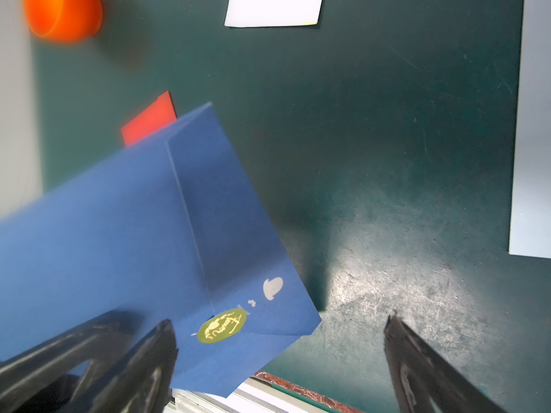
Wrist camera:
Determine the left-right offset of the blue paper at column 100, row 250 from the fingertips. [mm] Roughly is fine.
Left by 61 mm.
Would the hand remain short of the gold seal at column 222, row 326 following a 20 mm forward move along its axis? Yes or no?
Yes.
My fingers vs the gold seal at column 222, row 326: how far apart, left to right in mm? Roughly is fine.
Left by 33 mm.
